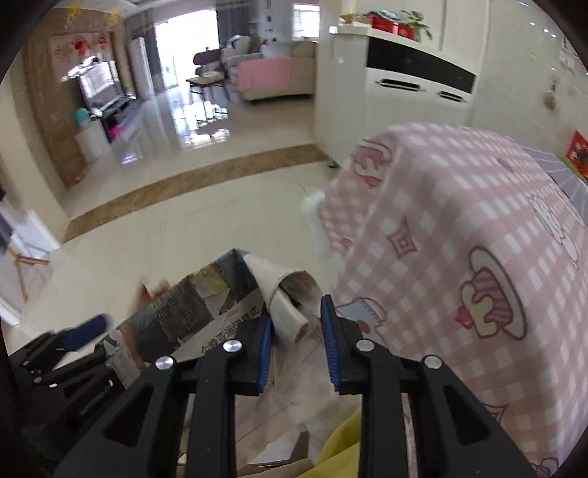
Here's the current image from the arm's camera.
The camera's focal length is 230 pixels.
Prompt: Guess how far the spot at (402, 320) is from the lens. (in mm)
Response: Roughly 180 millimeters.

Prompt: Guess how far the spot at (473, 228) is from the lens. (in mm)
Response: Roughly 91 millimeters.

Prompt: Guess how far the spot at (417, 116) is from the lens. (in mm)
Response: Roughly 922 millimeters.

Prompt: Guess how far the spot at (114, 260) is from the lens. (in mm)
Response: Roughly 915 millimeters.

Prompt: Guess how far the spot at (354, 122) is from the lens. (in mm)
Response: Roughly 951 millimeters.

